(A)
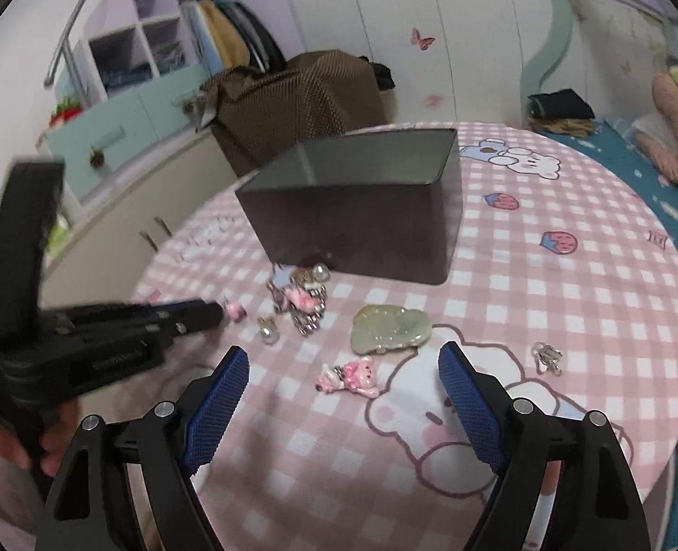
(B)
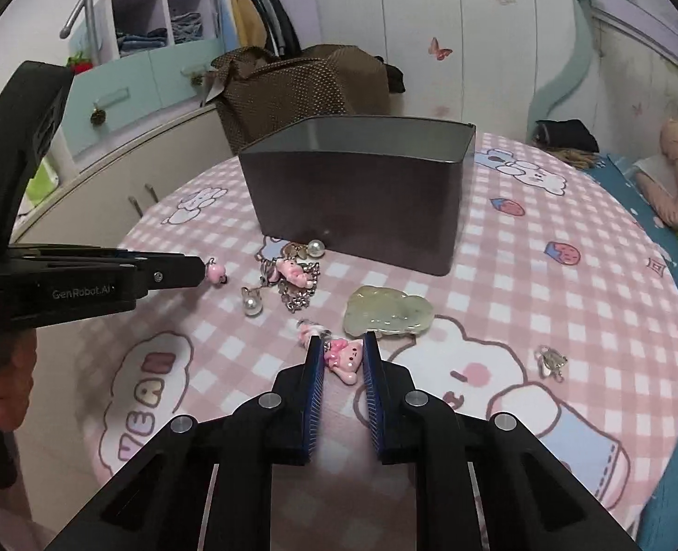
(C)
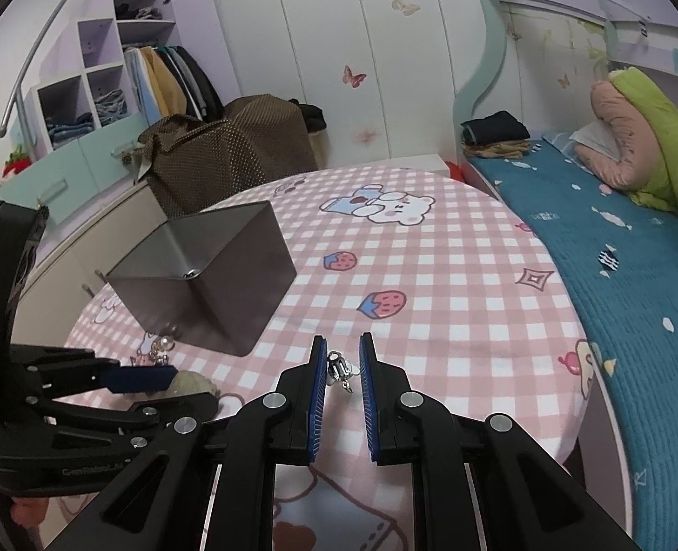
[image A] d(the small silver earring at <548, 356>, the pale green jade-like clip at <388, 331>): 3in.
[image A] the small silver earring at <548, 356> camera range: 4in.
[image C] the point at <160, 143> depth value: 34in.
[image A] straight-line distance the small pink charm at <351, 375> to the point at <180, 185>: 36in.
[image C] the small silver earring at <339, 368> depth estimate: 5in.
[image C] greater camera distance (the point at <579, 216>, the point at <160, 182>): The point at <160, 182>.
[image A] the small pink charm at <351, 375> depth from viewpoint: 5in.
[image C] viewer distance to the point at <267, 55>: 47in.
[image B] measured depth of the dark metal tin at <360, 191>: 6in.
